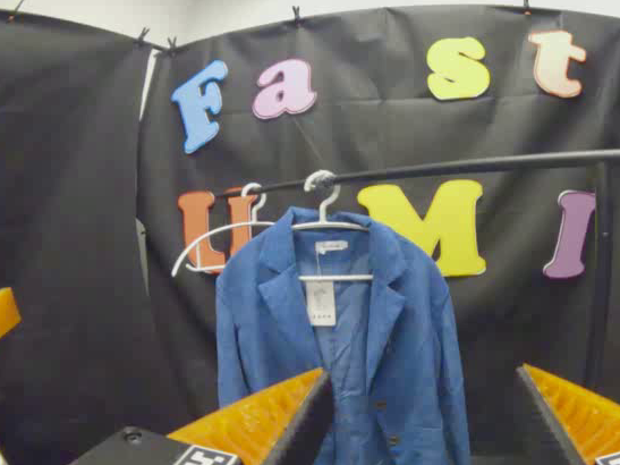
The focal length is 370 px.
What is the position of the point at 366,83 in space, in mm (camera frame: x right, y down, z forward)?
(151, -536, 1053)

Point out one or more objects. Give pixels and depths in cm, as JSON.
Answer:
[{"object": "jacket", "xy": [349, 360], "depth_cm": 63.4}, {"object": "rail", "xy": [468, 165], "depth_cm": 38.9}]

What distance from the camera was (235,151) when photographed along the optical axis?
1154mm

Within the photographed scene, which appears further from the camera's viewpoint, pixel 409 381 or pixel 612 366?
pixel 612 366

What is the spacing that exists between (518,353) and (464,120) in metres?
0.837

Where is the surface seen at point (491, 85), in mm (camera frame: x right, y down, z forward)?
(526, -527, 928)

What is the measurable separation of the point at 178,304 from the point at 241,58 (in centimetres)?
99.1

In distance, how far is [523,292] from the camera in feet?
2.955

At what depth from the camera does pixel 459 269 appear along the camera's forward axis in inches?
37.26

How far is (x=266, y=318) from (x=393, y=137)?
71.1 cm

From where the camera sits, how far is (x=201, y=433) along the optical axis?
99mm

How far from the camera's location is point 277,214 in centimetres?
112.6

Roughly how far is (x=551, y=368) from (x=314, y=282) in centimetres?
87.1

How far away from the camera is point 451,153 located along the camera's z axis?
0.970 metres

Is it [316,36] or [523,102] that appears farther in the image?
[316,36]

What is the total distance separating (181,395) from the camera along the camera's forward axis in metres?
1.194

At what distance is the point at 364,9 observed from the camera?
1040mm
